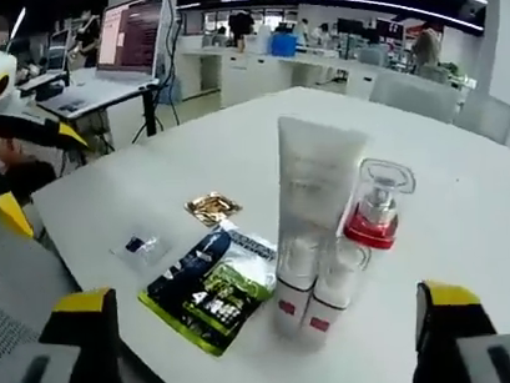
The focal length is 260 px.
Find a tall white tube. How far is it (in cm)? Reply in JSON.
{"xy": [314, 172], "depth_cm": 17.3}
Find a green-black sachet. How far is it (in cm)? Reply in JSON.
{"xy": [208, 287], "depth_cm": 25.6}
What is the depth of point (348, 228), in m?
0.170
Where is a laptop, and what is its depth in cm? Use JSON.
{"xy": [134, 38], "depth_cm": 57.2}
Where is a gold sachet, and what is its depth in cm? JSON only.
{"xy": [210, 207], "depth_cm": 38.3}
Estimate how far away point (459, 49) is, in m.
3.798
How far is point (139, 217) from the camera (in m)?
0.351
